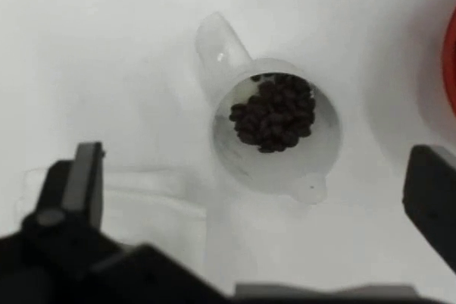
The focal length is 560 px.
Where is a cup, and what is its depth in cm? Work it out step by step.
Pixel: (286, 173)
Opposite edges: (223, 167), (294, 65)
Span in the image = √((294 - 223)² + (167 - 65)²) = 124 px
Actual span ≈ 10.1 cm
Depth = focal length · actual span / span in the image = 560 · 10.1 / 124 = 45.6 cm
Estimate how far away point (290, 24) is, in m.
0.415
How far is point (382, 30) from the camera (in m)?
0.404
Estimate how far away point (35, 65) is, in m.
0.468
